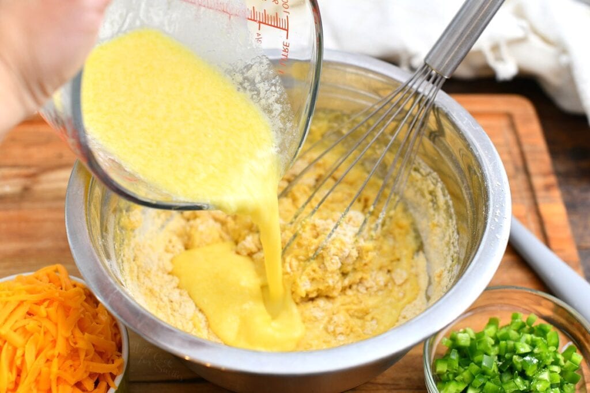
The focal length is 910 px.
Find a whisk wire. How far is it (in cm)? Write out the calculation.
Position in the image: (380, 156)
Endpoints: (313, 257), (426, 73)
Size in the image = √((426 - 313)² + (257 - 73)²) = 216 px
Real size ≈ 12.4 cm
Depth = focal length × real size / size in the image = 910 × 12.4 / 216 = 52.2 cm
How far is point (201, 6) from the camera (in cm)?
47.7
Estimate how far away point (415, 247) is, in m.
0.56
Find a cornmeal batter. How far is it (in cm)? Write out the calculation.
Position in the image: (317, 283)
Endpoints: (121, 264), (456, 255)
Size in the image = √((456 - 121)² + (264 - 255)²) = 335 px
Real size ≈ 19.8 cm
Depth = focal length × real size / size in the image = 910 × 19.8 / 335 = 53.8 cm
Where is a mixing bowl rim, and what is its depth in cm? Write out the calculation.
Position in the image: (331, 354)
Endpoints: (115, 312), (508, 227)
Size in the image = √((508 - 115)² + (312 - 227)²) = 402 px
Real size ≈ 19.7 cm
Depth = focal length × real size / size in the image = 910 × 19.7 / 402 = 44.6 cm
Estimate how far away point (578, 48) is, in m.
0.65
